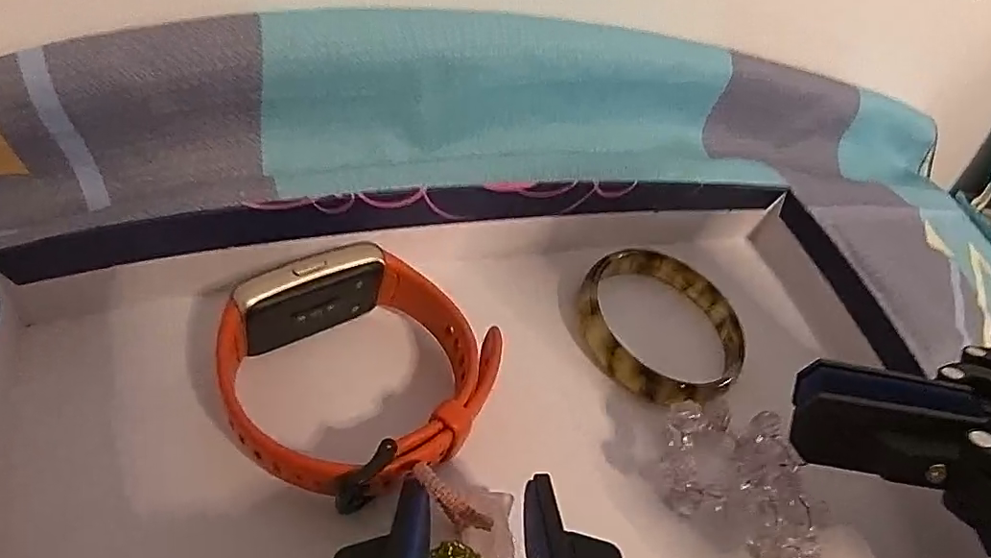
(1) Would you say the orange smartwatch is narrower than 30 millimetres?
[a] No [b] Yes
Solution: [a]
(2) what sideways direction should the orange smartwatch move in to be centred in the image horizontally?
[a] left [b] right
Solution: [b]
